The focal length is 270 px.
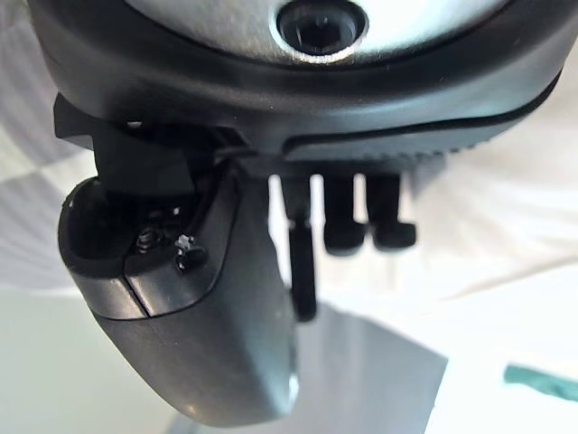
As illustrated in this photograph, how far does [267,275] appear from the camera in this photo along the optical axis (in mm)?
74

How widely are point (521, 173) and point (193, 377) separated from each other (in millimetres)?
164

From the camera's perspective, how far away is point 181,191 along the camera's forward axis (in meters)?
0.058

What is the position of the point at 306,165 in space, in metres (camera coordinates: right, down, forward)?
(0.003, -0.015, 0.074)

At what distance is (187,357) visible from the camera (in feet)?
0.205

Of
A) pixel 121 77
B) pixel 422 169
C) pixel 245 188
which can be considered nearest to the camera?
pixel 121 77

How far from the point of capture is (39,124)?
15.1cm

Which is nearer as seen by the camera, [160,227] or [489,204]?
[160,227]

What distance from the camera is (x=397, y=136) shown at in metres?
0.060

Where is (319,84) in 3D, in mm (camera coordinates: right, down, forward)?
(4, -24, 49)

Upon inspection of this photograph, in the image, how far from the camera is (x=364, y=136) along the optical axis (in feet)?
0.200

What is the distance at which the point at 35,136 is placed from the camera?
0.157 meters

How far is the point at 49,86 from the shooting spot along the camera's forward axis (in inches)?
5.35

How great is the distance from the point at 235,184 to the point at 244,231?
1.1 centimetres

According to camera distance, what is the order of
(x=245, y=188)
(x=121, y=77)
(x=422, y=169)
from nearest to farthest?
(x=121, y=77)
(x=245, y=188)
(x=422, y=169)

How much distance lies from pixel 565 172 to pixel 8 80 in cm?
26.9

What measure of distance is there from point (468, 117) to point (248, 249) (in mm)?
56

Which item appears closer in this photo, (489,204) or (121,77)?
(121,77)

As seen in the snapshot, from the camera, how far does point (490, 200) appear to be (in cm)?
15.3

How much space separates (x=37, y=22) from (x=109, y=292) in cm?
4.8

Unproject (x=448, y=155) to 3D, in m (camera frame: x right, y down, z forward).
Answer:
(0.077, -0.032, 0.137)

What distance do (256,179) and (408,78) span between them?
42mm

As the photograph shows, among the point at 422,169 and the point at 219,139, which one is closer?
the point at 219,139
